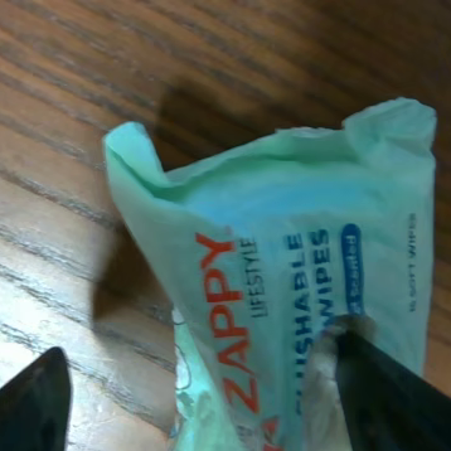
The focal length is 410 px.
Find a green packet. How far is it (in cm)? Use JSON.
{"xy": [282, 228], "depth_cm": 8.2}
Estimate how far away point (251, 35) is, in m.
0.099
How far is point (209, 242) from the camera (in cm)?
8.1
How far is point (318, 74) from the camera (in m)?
0.101
